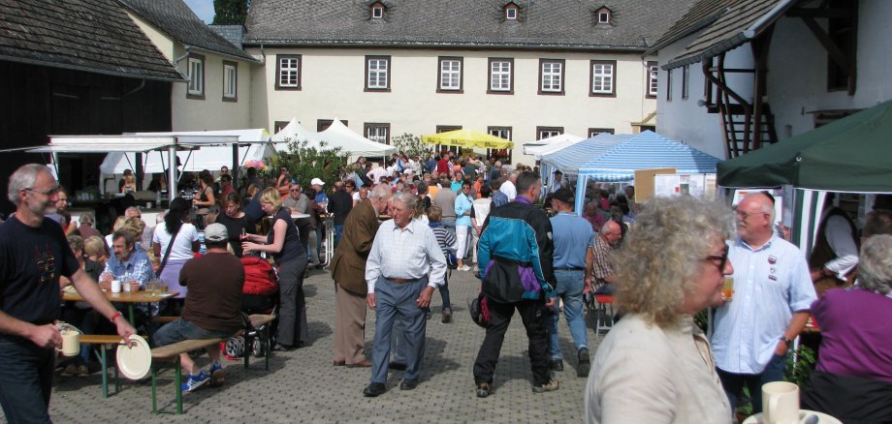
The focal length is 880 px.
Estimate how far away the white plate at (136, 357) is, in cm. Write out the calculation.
Edges: (133, 334), (133, 380)
Physical size: about 31.3 cm
Size in pixels = 380 - 334 = 46 px
Distance from the camera = focal length * physical size / size in pixels = 880 * 31.3 / 46 = 598.8 cm
